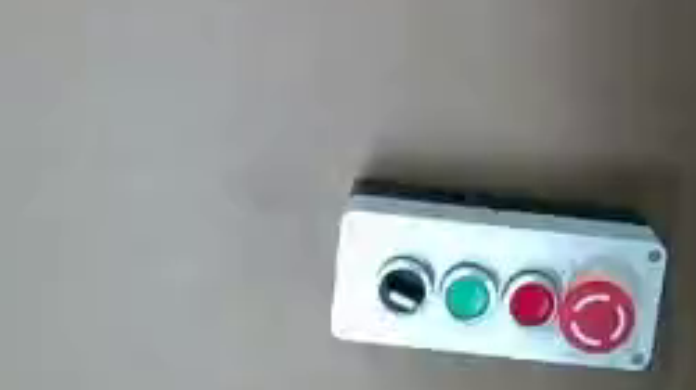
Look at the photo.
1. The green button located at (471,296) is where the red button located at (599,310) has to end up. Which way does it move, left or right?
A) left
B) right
A)
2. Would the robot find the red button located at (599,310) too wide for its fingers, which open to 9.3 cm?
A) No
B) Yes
A)
